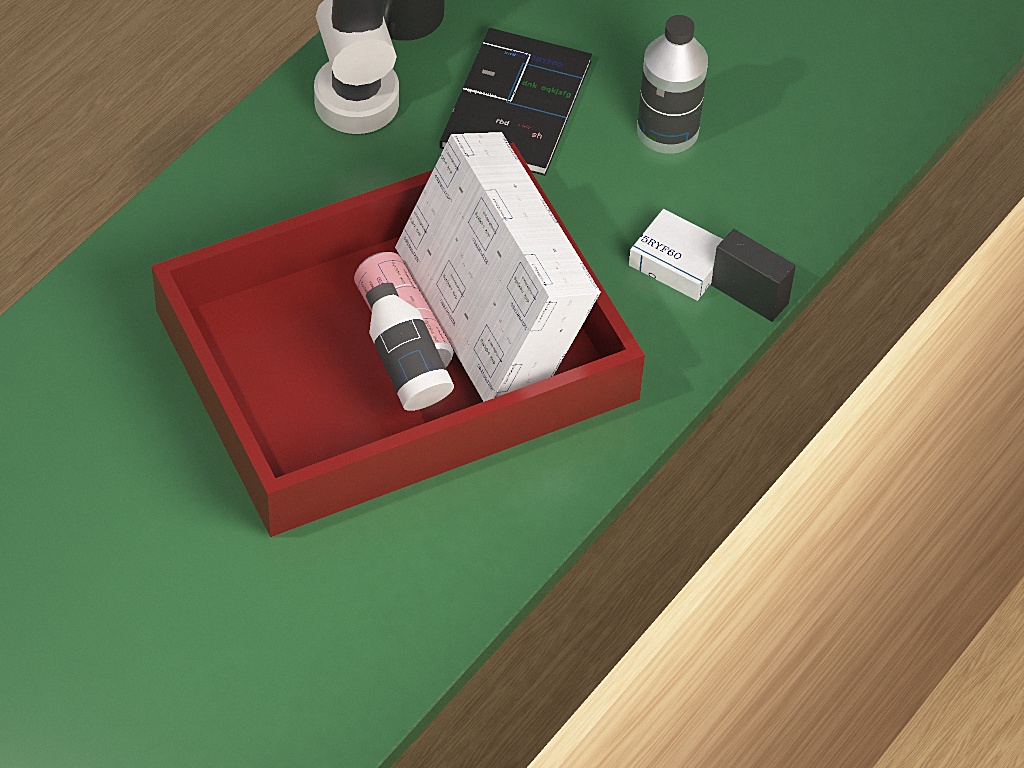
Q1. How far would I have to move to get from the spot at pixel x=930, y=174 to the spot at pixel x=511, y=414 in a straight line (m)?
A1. about 1.51 m

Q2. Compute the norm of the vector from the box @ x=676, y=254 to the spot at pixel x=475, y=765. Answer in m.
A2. about 0.87 m

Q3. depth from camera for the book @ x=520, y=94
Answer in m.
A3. about 3.10 m

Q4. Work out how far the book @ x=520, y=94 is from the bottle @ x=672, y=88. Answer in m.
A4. about 0.19 m

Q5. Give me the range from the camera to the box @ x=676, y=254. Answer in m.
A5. about 2.96 m

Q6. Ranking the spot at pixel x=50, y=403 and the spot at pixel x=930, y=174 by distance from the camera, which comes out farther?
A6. the spot at pixel x=930, y=174

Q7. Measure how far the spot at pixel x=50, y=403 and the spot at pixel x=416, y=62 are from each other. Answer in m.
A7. about 0.59 m

